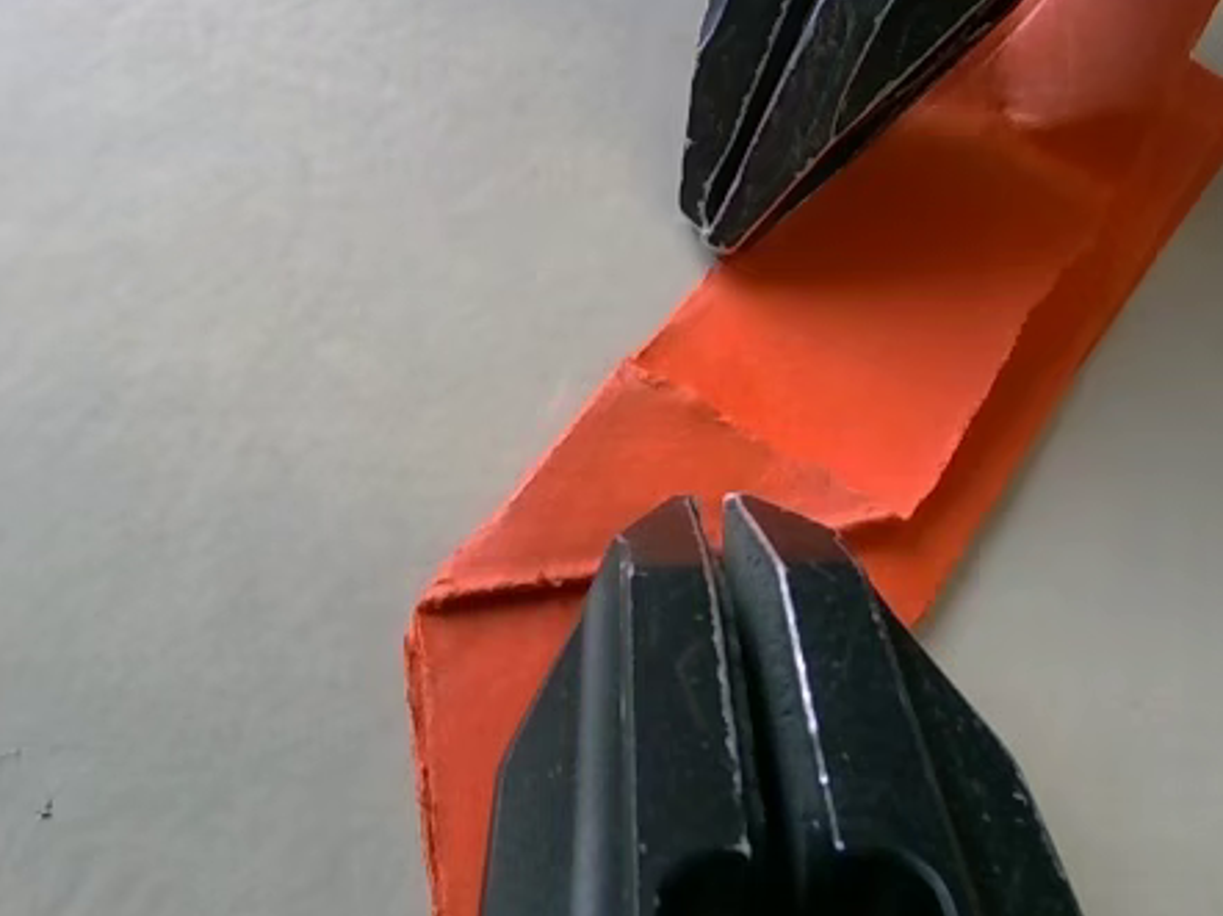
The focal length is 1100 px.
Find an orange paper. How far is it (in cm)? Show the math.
Position in the image: (861, 372)
Edges: (655, 338), (927, 602)
Span in the image = sqrt((927 - 655)**2 + (602 - 338)**2) = 379 px
Physical span ~ 3.9 cm
Distance = focal length * physical span / span in the image = 1100 * 3.9 / 379 = 11.3 cm
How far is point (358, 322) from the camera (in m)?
0.12
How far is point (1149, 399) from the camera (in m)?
0.11
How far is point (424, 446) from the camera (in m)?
0.11
